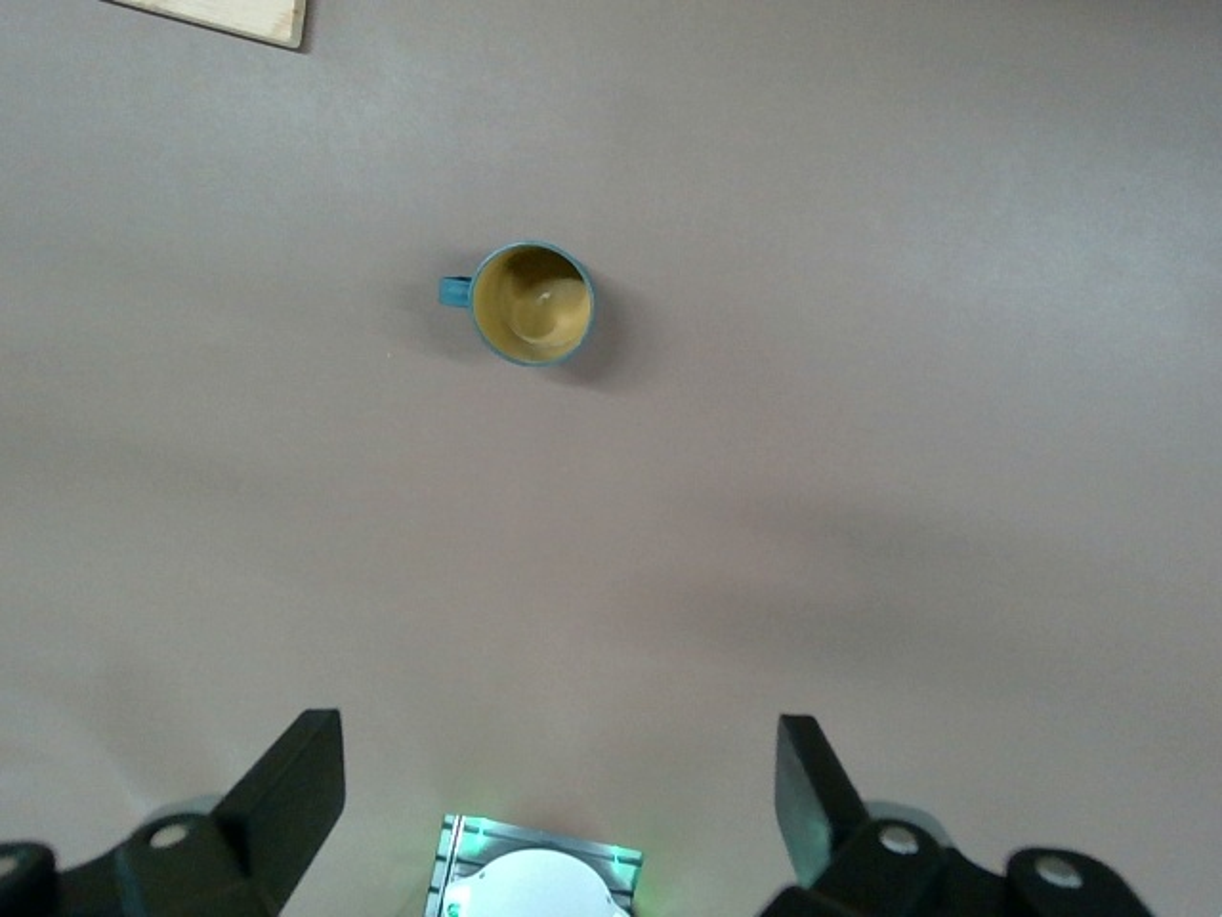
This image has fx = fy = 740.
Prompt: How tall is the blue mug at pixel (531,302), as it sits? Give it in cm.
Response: 6.9cm

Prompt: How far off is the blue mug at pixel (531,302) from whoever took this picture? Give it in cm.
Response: 57.5cm

